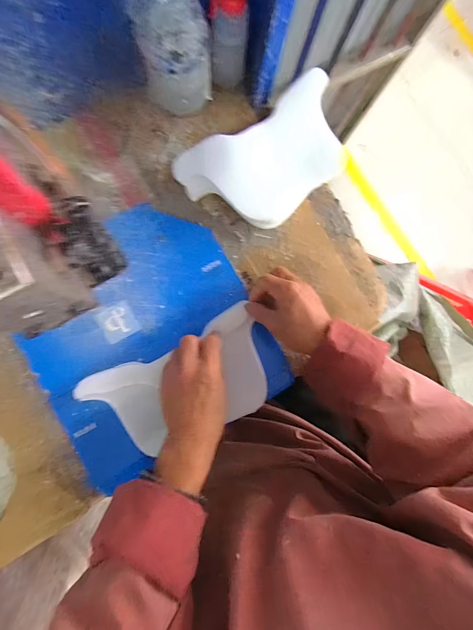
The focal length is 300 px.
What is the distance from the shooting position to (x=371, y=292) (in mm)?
461

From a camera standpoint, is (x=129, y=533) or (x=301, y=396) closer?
(x=129, y=533)

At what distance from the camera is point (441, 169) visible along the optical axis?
1.34m

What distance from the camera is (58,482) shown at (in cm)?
38.5

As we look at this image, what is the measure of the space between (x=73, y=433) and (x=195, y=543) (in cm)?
20.8

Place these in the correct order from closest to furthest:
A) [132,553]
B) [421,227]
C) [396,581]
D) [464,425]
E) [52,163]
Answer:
[396,581], [132,553], [464,425], [52,163], [421,227]

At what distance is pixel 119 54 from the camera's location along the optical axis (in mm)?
368

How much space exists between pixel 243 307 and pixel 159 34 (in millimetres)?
321

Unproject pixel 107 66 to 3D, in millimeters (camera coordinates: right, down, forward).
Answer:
(-163, -314, 381)

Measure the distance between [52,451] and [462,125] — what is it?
6.181ft

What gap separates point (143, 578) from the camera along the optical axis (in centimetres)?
25.3

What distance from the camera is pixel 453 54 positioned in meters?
1.25

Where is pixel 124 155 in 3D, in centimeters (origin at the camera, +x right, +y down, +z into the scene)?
(-16.1, -22.9, 43.2)

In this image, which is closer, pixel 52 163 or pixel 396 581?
pixel 396 581

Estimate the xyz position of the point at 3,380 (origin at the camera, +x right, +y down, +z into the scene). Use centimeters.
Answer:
(-30.1, 8.5, 39.0)

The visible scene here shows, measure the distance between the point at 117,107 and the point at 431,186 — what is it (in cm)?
142.6

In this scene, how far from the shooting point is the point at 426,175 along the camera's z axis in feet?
4.52

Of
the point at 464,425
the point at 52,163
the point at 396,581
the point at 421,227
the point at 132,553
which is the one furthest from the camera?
the point at 421,227

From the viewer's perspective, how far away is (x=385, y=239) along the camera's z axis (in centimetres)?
109.9

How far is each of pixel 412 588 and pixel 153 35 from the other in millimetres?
539

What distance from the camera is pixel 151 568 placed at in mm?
257

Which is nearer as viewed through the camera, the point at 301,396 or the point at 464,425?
the point at 464,425

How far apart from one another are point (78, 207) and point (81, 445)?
362 mm
